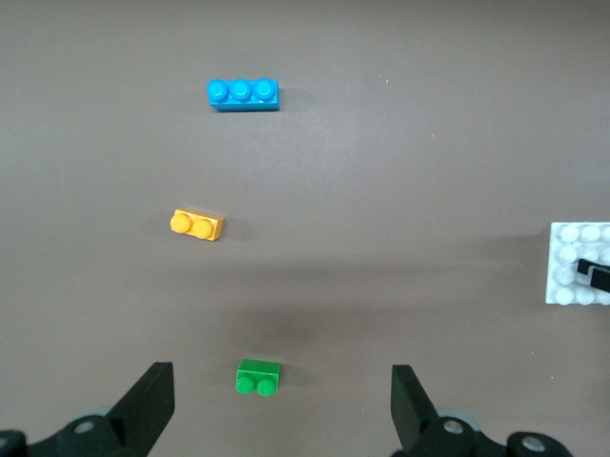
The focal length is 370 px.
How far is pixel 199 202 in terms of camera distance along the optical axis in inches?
21.95

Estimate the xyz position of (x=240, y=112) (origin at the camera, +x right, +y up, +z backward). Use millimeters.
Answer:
(-99, 177, -543)

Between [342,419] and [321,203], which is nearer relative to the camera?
[321,203]

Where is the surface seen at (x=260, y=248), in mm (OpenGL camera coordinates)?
(-72, -23, -565)

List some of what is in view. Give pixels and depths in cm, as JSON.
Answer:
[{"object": "green brick", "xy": [259, 376], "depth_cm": 54.7}, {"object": "yellow block", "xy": [197, 225], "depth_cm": 51.5}, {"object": "blue three-stud brick", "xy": [245, 94], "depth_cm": 49.1}]

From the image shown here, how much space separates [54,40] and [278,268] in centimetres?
46.5

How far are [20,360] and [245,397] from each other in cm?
36.5

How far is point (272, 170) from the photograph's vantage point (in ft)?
1.811

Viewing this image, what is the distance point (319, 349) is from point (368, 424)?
0.150m

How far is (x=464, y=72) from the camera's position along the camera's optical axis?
53.5 cm

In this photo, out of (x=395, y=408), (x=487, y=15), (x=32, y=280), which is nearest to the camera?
(x=395, y=408)

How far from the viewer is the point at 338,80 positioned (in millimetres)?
537

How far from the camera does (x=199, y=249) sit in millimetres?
566

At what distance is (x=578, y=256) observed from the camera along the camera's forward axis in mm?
549

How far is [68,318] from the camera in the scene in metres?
0.579

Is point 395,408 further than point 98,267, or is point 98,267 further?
point 98,267

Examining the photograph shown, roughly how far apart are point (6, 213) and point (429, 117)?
0.655 metres

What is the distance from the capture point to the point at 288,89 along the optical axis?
0.538 metres
